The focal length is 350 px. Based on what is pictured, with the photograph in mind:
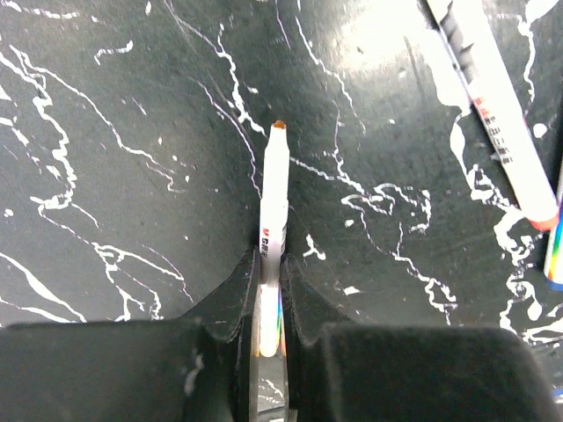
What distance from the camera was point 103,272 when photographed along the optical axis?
6.21 inches

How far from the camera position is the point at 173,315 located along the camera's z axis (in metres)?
0.178

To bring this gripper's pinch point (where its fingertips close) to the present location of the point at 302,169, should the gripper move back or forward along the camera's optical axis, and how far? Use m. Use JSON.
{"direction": "back", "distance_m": 0.025}

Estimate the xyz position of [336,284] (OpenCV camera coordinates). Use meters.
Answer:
(0.029, 0.034, 0.163)

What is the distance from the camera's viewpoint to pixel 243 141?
0.118m

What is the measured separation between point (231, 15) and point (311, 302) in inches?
3.16

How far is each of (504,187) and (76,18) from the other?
153 millimetres

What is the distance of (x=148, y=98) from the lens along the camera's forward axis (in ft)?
0.355

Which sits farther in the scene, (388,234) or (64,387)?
(388,234)

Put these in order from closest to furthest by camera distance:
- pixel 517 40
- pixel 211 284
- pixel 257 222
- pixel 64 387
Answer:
pixel 64 387
pixel 517 40
pixel 257 222
pixel 211 284

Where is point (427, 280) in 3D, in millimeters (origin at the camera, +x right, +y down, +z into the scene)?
(72, 31, 161)

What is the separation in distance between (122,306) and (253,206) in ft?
0.306

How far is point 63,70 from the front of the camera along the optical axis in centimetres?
10.3

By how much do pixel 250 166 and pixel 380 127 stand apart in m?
0.046

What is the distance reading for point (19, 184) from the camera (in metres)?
0.128

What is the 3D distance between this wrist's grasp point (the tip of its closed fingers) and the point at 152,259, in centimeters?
5.3

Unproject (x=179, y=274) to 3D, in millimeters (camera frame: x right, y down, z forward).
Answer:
(-44, 28, 159)

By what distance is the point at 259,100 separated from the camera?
109 mm

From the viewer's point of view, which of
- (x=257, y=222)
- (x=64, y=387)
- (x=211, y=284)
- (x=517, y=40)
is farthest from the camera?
(x=211, y=284)

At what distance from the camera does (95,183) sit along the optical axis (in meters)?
0.128

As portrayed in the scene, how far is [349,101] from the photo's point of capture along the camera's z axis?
4.29 inches

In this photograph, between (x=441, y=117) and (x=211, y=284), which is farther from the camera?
(x=211, y=284)

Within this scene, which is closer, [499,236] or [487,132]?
[487,132]

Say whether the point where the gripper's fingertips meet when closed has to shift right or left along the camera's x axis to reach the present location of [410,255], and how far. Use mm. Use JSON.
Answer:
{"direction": "right", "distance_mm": 61}

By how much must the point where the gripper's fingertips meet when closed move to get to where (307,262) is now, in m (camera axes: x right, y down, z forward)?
(0.016, 0.003, 0.004)

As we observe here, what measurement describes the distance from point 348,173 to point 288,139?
1.03 inches

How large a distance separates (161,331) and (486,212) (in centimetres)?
14.1
